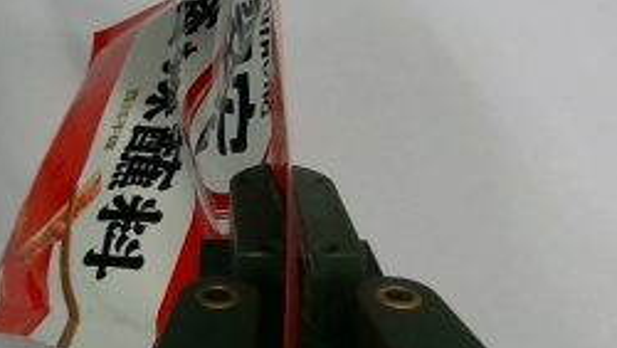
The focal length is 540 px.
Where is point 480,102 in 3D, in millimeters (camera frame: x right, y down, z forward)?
(87, -37, 293)

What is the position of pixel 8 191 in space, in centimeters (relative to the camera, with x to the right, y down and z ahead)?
(-13.7, 0.8, 22.9)

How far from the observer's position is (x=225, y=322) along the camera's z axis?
0.221ft

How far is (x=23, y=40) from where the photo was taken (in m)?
0.260

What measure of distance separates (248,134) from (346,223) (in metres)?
0.048

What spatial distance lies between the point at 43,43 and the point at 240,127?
183 millimetres

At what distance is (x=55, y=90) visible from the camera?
0.252m

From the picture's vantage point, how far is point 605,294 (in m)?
0.262

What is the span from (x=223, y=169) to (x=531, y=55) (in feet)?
0.741

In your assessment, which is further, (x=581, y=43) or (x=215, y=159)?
(x=581, y=43)

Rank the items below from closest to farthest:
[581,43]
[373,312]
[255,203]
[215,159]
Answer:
[373,312] < [255,203] < [215,159] < [581,43]

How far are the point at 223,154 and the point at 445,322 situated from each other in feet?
0.302

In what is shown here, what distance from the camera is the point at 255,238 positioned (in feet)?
0.283

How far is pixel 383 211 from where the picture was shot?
0.259 m

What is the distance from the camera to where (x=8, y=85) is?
0.249 meters

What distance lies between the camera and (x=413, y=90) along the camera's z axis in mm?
289

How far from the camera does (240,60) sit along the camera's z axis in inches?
5.28

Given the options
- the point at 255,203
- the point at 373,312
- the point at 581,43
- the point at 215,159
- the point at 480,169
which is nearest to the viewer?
the point at 373,312

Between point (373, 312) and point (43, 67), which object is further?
point (43, 67)

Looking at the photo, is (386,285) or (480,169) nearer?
(386,285)

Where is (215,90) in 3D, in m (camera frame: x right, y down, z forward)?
(-0.028, -0.026, 0.161)

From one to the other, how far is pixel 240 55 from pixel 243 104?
1.3 cm
